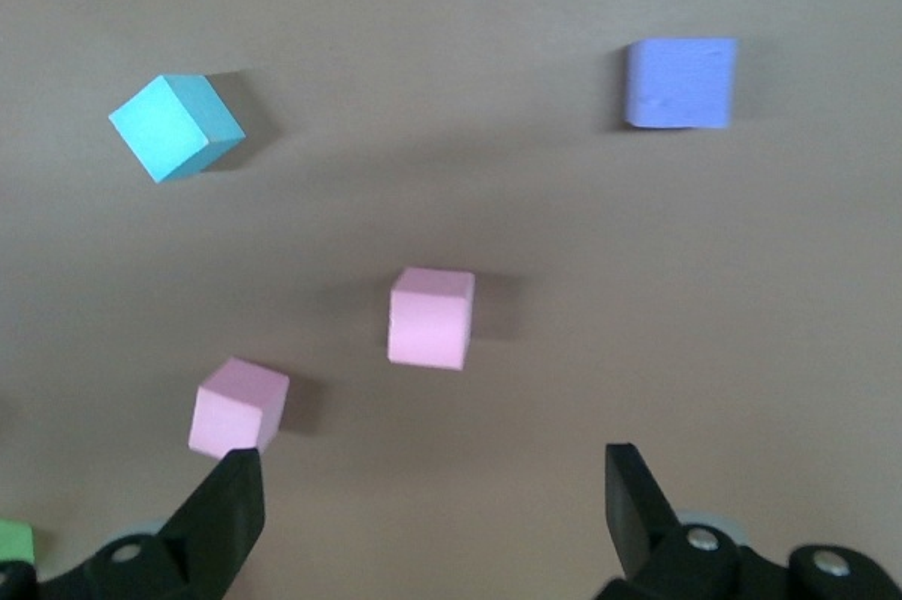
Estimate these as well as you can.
[request] Would moving the gripper rightward in the image take it from the pink block at pixel (432, 302) toward the cyan cube at pixel (177, 125)?
[reply] No
[request] A list of the two items meant to run from left to right was accidentally written right to left. Which item heads that mistaken list, the cyan cube at pixel (177, 125) or the pink block at pixel (432, 302)?
[reply] The pink block
